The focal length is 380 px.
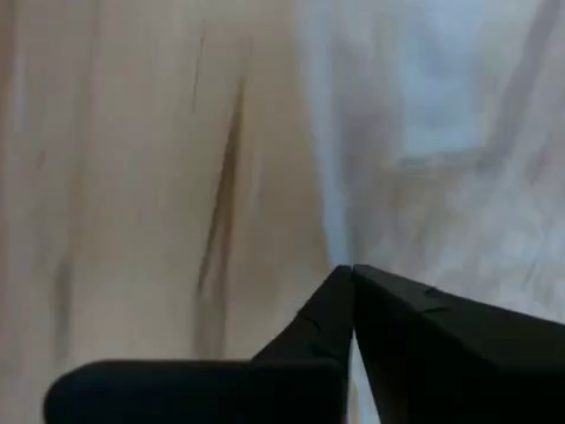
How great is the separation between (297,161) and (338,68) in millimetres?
26

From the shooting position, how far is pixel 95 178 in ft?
0.321

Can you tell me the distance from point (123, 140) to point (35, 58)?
0.96 inches

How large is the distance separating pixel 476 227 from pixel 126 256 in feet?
0.333

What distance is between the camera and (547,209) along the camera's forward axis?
4.49 inches

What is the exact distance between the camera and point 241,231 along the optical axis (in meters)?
0.106

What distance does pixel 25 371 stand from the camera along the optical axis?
0.111 metres

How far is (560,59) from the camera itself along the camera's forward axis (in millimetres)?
101

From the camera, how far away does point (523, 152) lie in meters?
0.108

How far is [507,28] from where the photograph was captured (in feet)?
0.318

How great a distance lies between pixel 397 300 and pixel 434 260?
0.049 m

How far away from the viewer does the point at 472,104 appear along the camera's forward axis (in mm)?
102

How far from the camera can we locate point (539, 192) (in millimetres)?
112

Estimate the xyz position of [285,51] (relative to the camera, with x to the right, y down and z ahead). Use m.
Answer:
(0.001, -0.039, 0.094)

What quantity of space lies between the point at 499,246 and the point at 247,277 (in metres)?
0.080

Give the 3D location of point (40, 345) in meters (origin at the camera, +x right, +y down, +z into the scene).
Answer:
(-0.066, 0.037, 0.109)

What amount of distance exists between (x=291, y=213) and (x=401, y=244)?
35 mm

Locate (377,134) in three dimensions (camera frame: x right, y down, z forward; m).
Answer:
(0.026, -0.021, 0.102)
